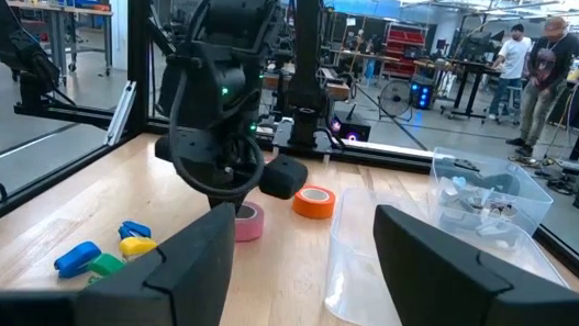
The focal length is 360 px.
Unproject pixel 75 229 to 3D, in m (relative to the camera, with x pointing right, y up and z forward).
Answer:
(-0.248, -0.077, 0.401)

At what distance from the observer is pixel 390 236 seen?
0.093 meters

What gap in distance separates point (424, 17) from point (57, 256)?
509.8 cm

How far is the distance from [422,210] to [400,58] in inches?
174.87

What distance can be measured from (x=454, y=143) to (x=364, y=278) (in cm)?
359.0

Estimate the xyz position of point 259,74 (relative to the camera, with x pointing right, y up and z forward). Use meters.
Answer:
(-0.031, 0.092, 0.368)

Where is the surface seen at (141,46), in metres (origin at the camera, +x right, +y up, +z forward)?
(-0.298, 0.234, 0.701)

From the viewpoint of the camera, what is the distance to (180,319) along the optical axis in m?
0.064

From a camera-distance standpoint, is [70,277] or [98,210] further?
[98,210]

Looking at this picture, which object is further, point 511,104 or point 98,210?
point 511,104

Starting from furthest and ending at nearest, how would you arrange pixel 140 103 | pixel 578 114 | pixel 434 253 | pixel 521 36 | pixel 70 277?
1. pixel 521 36
2. pixel 578 114
3. pixel 140 103
4. pixel 70 277
5. pixel 434 253

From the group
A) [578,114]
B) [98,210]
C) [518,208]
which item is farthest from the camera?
[578,114]

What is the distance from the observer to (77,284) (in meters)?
0.321

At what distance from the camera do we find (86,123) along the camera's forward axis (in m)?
0.773

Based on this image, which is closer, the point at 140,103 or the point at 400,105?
the point at 140,103

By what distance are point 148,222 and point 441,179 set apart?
0.472 m

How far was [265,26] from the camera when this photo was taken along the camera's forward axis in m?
0.349

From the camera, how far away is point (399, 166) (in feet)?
2.514

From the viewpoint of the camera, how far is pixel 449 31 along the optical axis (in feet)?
15.341

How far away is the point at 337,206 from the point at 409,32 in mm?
4608

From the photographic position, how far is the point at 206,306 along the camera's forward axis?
0.257ft

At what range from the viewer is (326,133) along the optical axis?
80.6 cm

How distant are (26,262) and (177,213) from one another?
0.571ft
